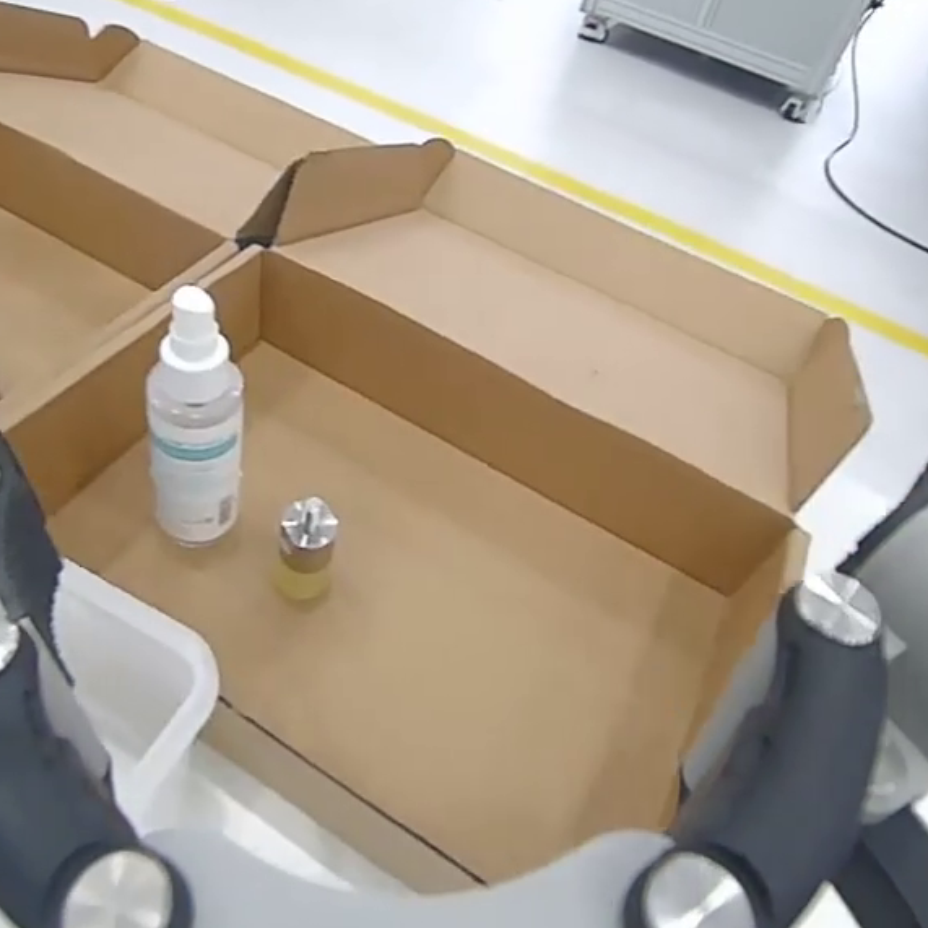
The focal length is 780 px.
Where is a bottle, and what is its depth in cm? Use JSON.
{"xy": [195, 420], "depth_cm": 31.8}
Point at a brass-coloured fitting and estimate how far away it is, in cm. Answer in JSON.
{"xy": [304, 543], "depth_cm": 33.8}
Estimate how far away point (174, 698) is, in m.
0.260
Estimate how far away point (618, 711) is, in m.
0.357
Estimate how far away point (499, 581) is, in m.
0.394
